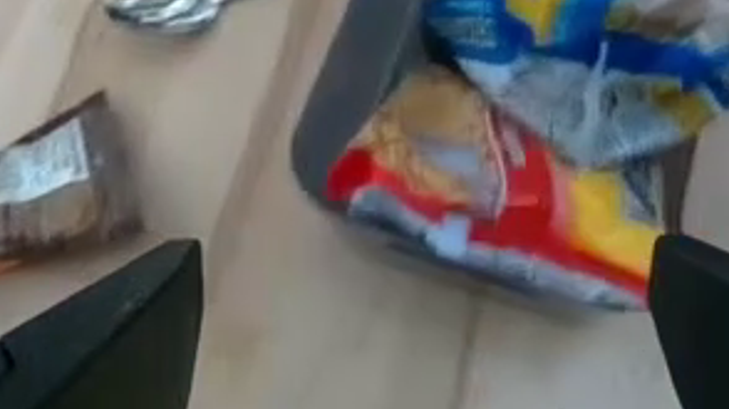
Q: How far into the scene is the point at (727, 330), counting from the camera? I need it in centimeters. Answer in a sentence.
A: The distance from the camera to the point at (727, 330) is 8.9 cm.
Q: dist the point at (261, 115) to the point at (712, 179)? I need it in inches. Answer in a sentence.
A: The Euclidean distance from the point at (261, 115) to the point at (712, 179) measures 7.9 in.
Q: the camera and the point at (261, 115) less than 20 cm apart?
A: no
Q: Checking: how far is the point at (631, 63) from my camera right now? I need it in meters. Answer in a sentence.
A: The estimated depth of the point at (631, 63) from the camera is 0.276 m.
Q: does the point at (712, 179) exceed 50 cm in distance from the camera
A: no
